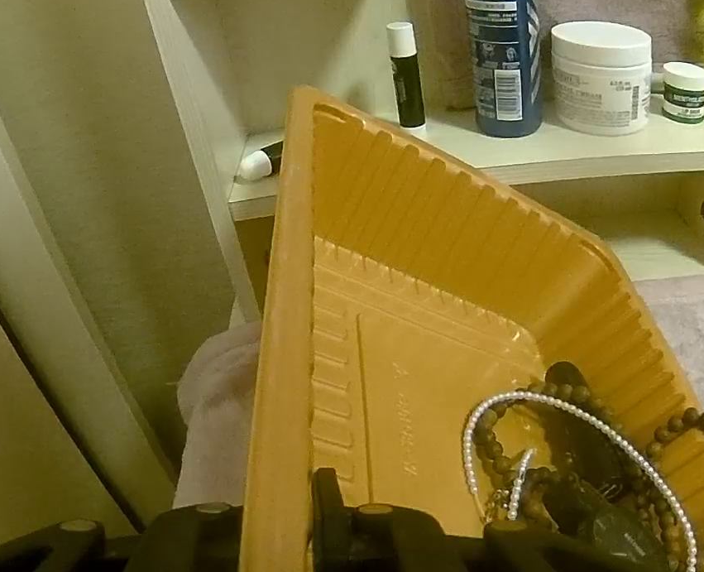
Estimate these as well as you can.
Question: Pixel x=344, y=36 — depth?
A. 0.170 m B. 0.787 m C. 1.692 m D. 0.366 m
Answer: D

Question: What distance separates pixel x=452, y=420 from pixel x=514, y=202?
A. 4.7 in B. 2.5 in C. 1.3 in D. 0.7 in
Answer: A

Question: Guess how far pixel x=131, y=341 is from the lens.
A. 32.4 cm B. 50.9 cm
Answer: B

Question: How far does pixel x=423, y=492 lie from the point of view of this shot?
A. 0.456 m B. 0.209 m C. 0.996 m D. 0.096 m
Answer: B

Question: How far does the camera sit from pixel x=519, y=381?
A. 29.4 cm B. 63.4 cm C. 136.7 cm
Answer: A

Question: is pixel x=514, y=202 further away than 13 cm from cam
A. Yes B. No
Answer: A

